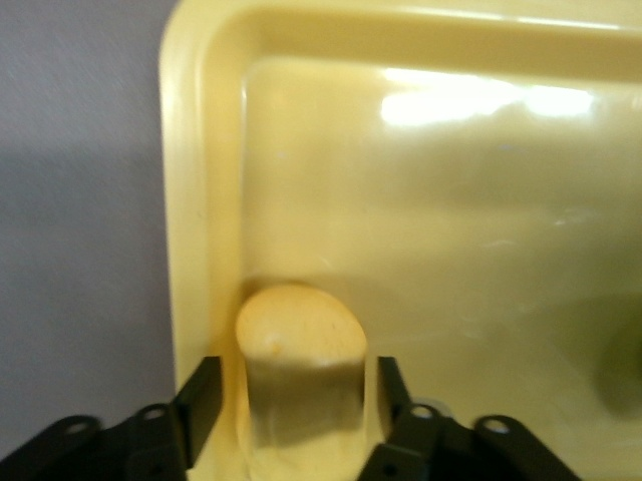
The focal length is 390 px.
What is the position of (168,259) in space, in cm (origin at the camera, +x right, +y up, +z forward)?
(-7.3, -0.7, 18.1)

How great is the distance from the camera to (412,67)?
0.162 m

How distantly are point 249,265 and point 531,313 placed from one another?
0.465ft

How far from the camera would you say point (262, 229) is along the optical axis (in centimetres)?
17.9

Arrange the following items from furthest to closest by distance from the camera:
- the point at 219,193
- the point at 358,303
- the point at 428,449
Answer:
1. the point at 358,303
2. the point at 219,193
3. the point at 428,449

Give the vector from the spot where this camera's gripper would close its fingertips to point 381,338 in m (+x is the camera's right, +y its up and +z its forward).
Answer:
(0.039, 0.015, 0.031)

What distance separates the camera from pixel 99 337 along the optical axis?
18.9 centimetres

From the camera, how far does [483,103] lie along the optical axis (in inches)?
6.59

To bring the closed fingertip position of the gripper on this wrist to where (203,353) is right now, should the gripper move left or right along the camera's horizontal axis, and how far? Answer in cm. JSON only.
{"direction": "left", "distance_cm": 4.3}

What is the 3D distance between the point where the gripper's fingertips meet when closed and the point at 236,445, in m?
0.063

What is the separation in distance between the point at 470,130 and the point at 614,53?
5.8cm

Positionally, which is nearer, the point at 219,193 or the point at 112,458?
the point at 112,458

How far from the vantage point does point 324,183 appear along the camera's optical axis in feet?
0.573

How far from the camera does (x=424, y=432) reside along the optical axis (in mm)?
103

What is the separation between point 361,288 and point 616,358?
0.141 metres

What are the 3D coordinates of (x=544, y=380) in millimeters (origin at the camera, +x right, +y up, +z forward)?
(117, -72, 204)

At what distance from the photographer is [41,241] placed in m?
0.175

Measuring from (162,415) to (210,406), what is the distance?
0.029 meters

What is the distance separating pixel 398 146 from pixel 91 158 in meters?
0.134

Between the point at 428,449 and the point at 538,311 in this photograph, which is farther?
the point at 538,311

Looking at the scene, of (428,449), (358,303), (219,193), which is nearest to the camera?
(428,449)

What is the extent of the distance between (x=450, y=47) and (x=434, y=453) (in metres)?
0.141

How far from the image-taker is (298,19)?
0.139 metres

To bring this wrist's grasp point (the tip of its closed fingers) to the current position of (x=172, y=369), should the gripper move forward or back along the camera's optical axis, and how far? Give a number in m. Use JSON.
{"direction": "forward", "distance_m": 0.032}

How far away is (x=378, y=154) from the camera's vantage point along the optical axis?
172 mm

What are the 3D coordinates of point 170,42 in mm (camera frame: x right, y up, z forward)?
(-54, 71, 135)
